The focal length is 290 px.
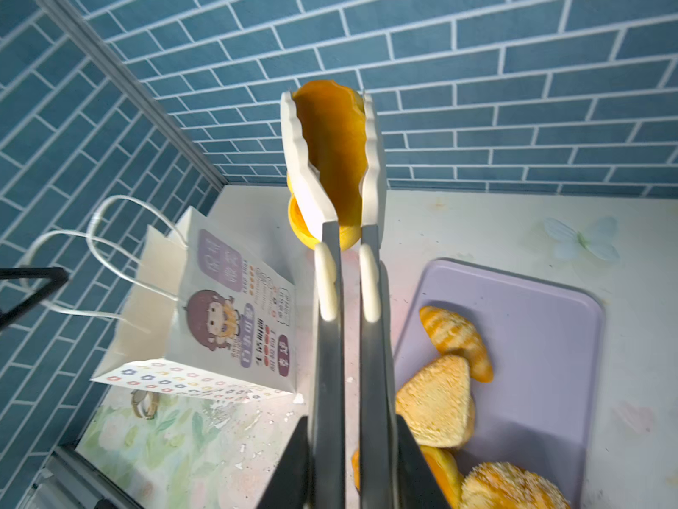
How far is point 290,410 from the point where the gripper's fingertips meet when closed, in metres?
0.48

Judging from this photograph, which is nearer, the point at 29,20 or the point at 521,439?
the point at 521,439

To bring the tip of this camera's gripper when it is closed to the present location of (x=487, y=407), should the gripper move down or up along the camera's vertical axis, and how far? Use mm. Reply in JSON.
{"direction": "down", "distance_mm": 157}

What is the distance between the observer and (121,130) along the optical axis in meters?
0.72

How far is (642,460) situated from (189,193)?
42.34 inches

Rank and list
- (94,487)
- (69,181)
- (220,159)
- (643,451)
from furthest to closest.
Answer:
(220,159) → (69,181) → (94,487) → (643,451)

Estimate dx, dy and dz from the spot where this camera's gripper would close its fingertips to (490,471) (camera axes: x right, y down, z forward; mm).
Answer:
(171, 177, 220)

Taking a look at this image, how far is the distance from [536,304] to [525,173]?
0.787 feet

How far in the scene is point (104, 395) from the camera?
73.7cm

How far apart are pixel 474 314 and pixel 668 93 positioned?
0.37 m

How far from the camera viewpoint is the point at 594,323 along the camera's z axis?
16.22 inches

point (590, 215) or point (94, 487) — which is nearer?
point (590, 215)

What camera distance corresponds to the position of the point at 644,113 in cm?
39.1

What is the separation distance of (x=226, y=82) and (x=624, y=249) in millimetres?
792

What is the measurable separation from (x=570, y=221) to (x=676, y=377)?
253mm

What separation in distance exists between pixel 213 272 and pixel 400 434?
379 mm

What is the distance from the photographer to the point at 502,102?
45.0 centimetres

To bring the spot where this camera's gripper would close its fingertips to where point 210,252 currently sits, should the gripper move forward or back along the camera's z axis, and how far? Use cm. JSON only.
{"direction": "forward", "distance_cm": 32.5}

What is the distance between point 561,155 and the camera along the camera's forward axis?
0.49 meters

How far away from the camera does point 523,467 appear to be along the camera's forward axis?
36.1cm

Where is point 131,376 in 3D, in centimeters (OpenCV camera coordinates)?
(-23.8, 13.2, 33.1)

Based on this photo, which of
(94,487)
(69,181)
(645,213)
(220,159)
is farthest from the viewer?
(220,159)

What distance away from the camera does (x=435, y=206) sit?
615mm

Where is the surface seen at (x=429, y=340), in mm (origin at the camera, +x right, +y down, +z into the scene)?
(157, 139, 483)

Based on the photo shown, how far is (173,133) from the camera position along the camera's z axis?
81.3cm

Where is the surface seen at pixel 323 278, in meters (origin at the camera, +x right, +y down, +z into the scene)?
(-0.004, 0.007, 0.089)

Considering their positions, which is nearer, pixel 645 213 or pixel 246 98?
pixel 645 213
